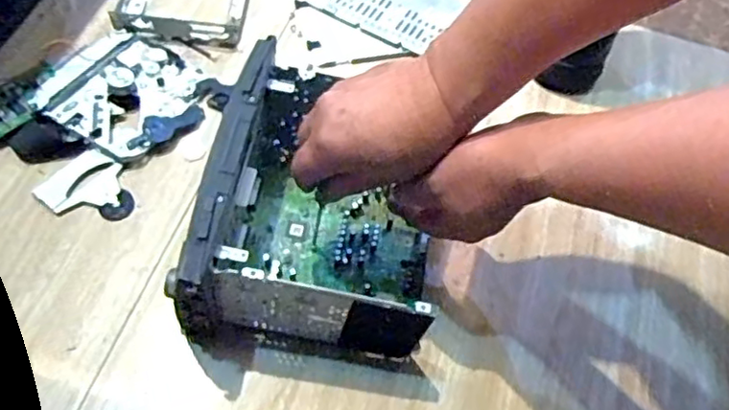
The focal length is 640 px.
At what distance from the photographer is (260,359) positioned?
501mm

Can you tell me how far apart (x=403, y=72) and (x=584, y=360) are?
0.293 metres

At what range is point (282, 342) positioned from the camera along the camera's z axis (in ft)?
1.665

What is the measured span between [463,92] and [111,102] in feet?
1.229

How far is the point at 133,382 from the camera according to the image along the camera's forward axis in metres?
0.485

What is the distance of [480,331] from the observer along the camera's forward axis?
0.530 meters

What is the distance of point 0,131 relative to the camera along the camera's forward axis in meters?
0.572

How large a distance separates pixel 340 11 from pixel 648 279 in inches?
16.35

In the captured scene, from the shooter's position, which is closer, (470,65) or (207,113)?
(470,65)

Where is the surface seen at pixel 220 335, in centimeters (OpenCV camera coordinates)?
(-11.3, 10.3, 50.1)

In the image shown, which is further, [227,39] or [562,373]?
[227,39]

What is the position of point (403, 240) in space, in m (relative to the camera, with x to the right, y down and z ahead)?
(0.033, 0.031, 0.546)

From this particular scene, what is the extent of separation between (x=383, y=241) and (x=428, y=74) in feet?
0.657

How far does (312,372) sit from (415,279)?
0.113m

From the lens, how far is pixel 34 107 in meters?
0.579

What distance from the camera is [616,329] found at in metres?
0.540

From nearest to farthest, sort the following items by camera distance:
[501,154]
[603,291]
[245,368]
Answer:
[501,154] → [245,368] → [603,291]

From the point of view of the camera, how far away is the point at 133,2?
0.676 metres

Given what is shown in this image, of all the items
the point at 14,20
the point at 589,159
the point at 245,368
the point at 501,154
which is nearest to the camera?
the point at 589,159

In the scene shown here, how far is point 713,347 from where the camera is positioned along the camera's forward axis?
0.545 metres

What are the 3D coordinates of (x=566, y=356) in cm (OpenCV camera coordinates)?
(16.5, 12.5, 52.3)

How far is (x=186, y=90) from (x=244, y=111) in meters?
0.181

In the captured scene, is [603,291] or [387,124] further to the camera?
[603,291]
